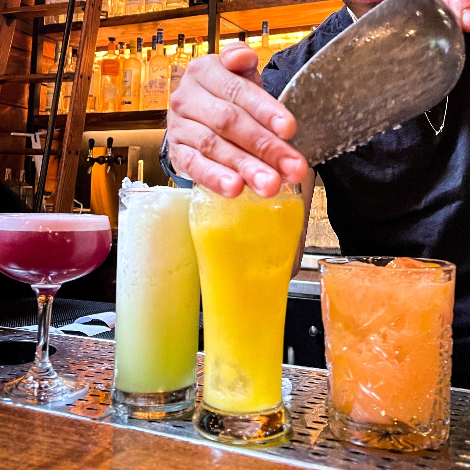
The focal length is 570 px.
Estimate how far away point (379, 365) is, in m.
0.548
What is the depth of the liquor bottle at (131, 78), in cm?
296.9
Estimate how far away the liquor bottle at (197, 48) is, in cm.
289.3
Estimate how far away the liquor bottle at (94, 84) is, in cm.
312.5
